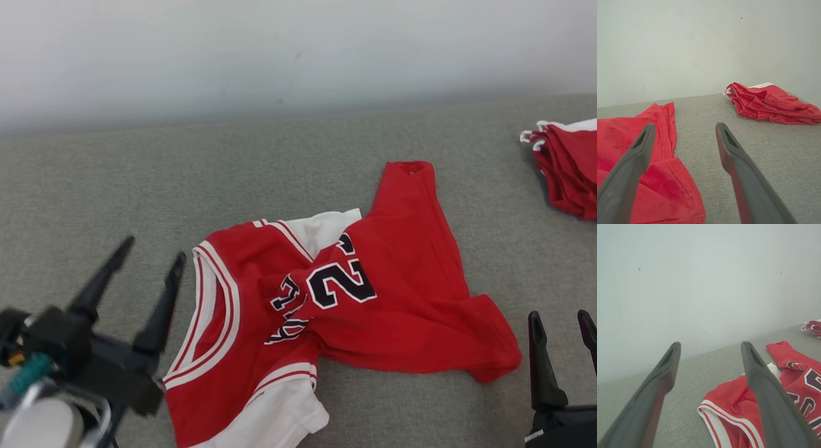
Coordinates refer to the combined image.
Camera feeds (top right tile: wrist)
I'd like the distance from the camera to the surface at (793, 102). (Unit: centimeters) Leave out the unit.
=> 30.0
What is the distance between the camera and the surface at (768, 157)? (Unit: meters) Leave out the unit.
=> 0.234
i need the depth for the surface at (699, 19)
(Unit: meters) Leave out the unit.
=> 0.518
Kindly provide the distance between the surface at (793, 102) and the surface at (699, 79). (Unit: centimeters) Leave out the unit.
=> 37.3
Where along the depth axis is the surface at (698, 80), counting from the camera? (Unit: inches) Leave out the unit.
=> 23.6
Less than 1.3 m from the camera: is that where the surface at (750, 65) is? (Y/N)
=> Y
